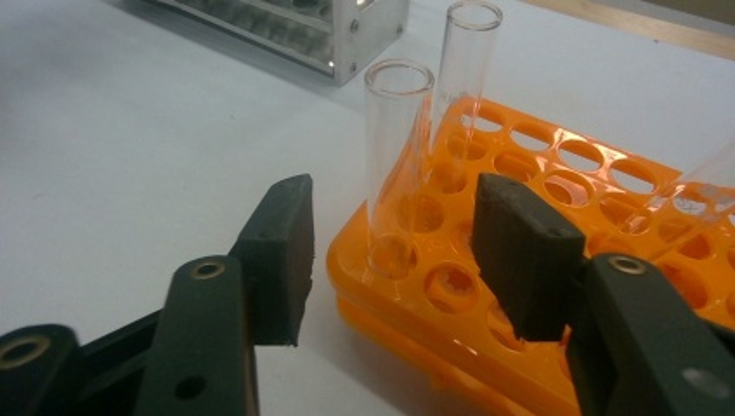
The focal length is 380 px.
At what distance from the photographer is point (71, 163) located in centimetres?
21.6

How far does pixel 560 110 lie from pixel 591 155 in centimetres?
11.3

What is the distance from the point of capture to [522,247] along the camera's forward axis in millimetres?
78

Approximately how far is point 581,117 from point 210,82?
0.263 meters

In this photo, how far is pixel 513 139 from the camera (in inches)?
7.30

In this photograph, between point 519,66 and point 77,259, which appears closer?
point 77,259

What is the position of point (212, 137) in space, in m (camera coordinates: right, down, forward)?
(-0.096, -0.044, 0.234)

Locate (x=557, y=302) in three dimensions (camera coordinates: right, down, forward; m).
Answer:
(0.038, 0.019, 0.076)

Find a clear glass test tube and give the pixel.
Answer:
(397,163)

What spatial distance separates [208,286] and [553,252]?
0.064 meters

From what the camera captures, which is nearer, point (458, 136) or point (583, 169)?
point (458, 136)

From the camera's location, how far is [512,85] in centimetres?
28.0

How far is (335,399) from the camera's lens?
0.147m

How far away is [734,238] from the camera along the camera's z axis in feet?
0.463

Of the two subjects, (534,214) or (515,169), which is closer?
(534,214)

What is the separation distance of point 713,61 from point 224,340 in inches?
16.70

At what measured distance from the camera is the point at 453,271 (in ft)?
0.429

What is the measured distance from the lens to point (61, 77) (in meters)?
0.264
